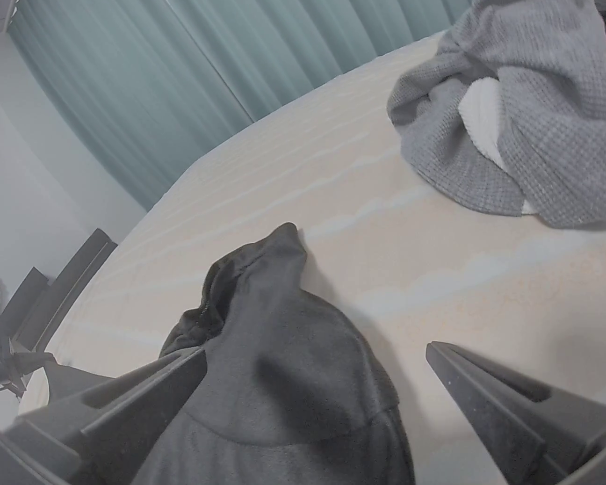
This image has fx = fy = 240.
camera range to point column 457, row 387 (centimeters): 6.6
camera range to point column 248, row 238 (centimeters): 25.2
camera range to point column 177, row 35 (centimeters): 98.7
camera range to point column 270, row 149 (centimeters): 47.2
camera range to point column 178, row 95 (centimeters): 127.4
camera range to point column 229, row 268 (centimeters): 19.0
